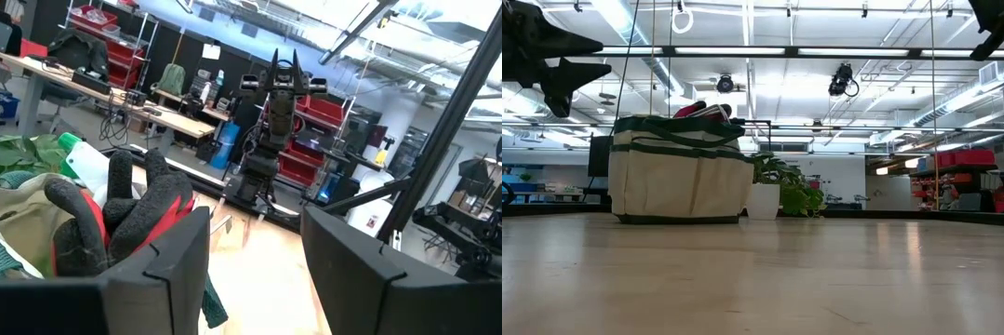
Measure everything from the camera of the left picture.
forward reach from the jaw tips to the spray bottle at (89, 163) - 15 cm
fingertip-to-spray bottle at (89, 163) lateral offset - left: 13 cm
